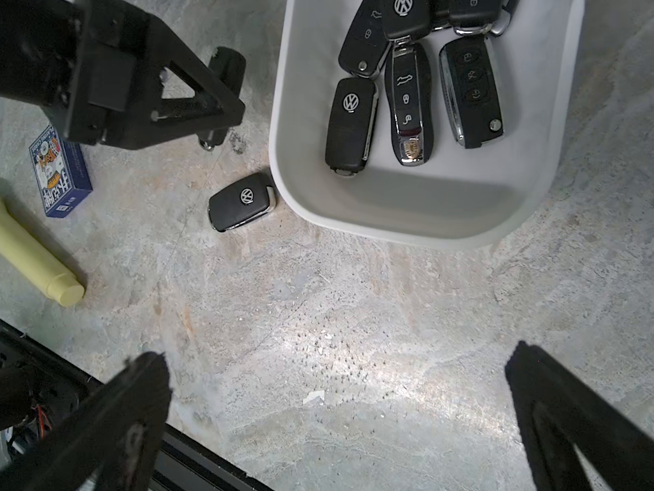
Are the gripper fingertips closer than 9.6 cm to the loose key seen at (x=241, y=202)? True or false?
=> false
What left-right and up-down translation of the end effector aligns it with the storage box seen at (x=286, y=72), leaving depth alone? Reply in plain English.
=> The planar move that aligns the end effector with the storage box seen at (x=286, y=72) is 3.7 cm left and 6.5 cm up.
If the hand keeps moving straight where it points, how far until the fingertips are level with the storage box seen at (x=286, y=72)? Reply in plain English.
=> Projected onto the approach axis, the distance from the fingertips to the storage box seen at (x=286, y=72) comes to 18.6 cm.
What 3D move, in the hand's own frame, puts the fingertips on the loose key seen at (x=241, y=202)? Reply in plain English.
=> The TCP reaches the loose key seen at (x=241, y=202) after a tool-frame translation of 8.6 cm left, 3.6 cm down and 21.1 cm forward.
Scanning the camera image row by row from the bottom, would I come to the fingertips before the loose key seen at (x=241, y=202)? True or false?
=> True.
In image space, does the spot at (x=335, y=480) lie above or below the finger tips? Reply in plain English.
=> The spot at (x=335, y=480) appears below the finger tips in the image.
